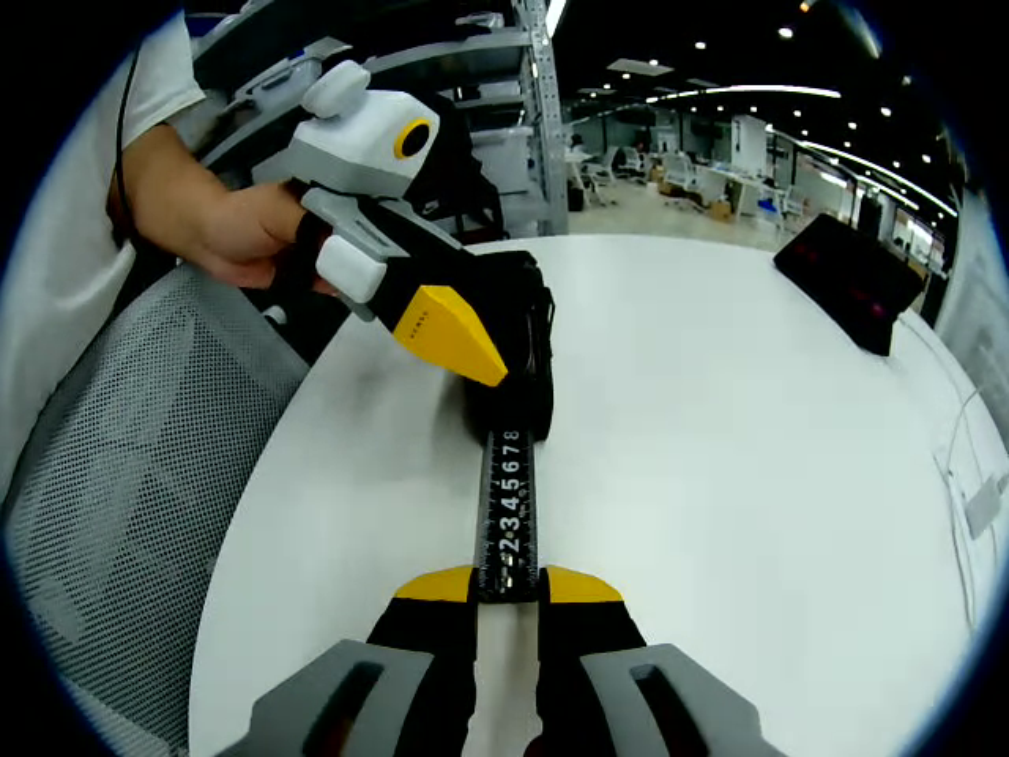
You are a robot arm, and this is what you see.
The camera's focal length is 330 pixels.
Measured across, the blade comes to 2.3 cm.
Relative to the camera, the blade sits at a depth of 13.4 cm.
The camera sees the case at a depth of 17.2 cm.
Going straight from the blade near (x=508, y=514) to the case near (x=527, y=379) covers 7.0 cm.
